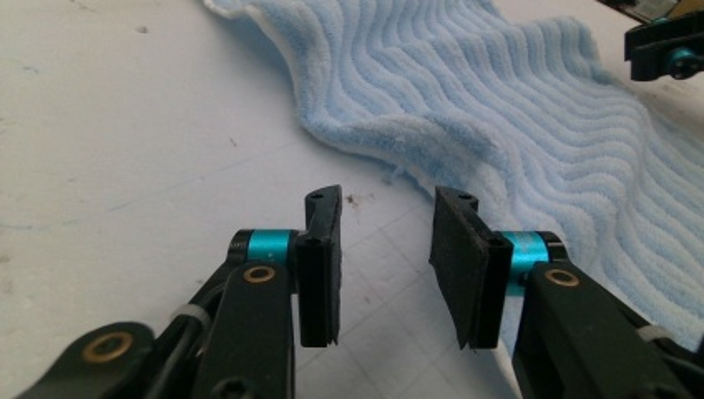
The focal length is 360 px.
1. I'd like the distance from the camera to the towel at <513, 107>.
From the viewpoint of this photo, the towel at <513, 107> is 0.222 m away.
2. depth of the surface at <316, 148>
The surface at <316, 148> lies at roughly 0.167 m from the camera.
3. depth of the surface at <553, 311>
The distance from the camera to the surface at <553, 311> is 0.061 m.
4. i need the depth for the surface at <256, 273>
The image puts the surface at <256, 273> at a depth of 0.071 m.
